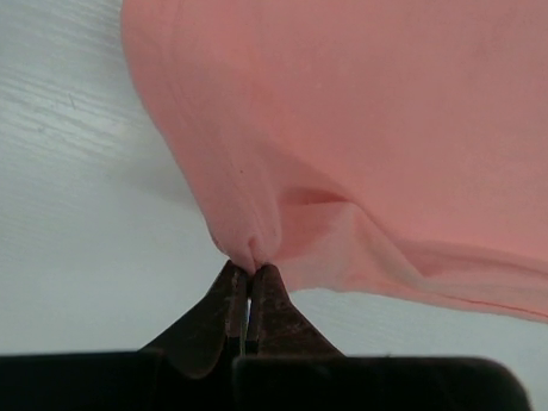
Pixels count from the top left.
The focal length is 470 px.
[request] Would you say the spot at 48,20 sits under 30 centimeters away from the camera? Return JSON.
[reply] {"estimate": true}
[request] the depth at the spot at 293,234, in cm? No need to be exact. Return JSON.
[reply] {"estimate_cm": 24}
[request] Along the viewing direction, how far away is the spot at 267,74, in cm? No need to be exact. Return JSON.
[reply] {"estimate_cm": 21}
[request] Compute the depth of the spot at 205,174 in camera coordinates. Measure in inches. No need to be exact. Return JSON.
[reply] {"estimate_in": 9}
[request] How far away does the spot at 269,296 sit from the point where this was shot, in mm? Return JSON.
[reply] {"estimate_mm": 110}
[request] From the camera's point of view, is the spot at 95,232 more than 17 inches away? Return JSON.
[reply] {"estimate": false}
